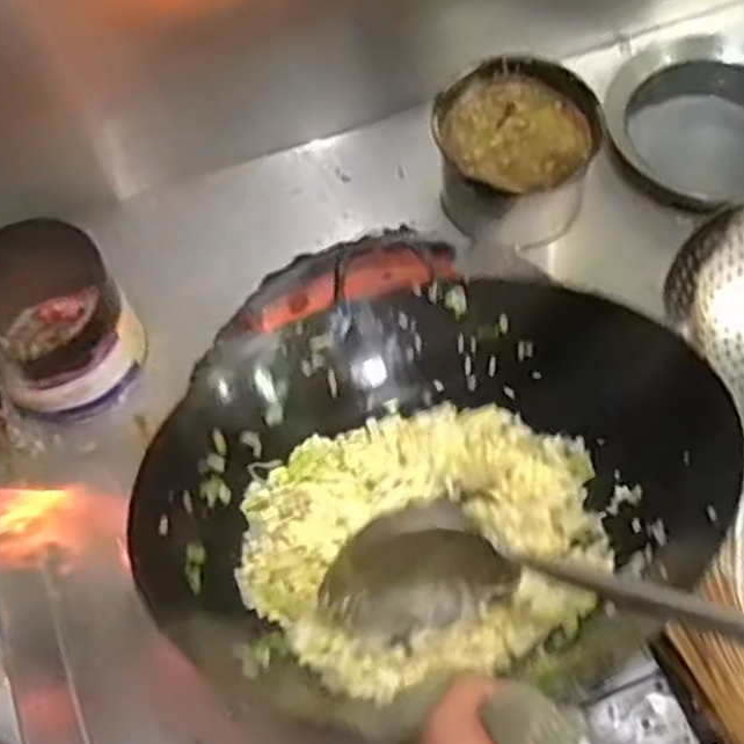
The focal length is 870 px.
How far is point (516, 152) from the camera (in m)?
0.895
